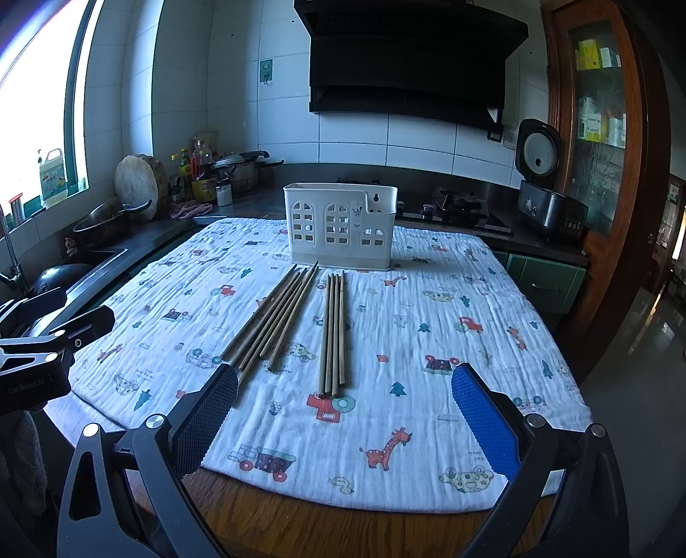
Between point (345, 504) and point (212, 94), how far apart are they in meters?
1.683

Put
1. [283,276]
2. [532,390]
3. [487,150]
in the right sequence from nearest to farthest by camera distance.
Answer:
[532,390] < [283,276] < [487,150]

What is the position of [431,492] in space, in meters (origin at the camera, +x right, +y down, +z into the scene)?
(0.072, 0.162, 0.159)

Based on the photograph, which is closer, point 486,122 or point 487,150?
point 486,122

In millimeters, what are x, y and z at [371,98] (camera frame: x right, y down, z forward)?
(129, -860, 943)

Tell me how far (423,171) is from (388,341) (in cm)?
107.3

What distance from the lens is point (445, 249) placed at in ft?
1.890

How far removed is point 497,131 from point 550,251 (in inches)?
24.60

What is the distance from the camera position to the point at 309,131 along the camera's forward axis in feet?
3.661

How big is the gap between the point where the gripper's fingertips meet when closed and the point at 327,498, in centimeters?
12.7

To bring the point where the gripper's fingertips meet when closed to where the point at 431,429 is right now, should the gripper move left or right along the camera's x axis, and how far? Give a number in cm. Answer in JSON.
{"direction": "right", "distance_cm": 8.2}

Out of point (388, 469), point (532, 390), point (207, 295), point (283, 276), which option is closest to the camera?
point (388, 469)

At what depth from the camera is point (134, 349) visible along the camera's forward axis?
275mm

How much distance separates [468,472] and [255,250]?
54.7cm

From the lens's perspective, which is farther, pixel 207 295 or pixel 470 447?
pixel 207 295

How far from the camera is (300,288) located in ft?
1.331

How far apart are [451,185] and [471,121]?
34.2 centimetres

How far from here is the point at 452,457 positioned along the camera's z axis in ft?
0.609

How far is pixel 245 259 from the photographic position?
51.1 cm

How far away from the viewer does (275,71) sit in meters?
0.943

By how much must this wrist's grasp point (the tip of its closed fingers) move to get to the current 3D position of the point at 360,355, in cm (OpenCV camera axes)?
(2.0, 3.6, 16.8)

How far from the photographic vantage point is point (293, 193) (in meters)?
0.424

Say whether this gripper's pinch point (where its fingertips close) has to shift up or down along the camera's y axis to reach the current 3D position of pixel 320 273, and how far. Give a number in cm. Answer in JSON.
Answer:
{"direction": "up", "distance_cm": 6.8}

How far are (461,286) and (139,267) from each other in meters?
0.868

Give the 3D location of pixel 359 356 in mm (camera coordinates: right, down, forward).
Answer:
(20, 73, 296)

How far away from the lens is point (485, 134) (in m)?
0.970

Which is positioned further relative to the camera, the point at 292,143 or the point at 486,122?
the point at 292,143
